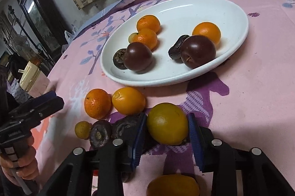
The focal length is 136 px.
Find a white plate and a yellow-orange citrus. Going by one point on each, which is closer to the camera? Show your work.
White plate: at (211, 5), depth ~ 23.9 cm
Yellow-orange citrus: at (167, 123), depth ~ 10.8 cm
Depths: 10.8 < 23.9
Answer: yellow-orange citrus
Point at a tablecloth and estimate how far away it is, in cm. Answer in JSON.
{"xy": [277, 87], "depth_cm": 11.4}
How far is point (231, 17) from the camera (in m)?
0.20
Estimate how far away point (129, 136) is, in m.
0.09
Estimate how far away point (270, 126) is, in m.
0.10
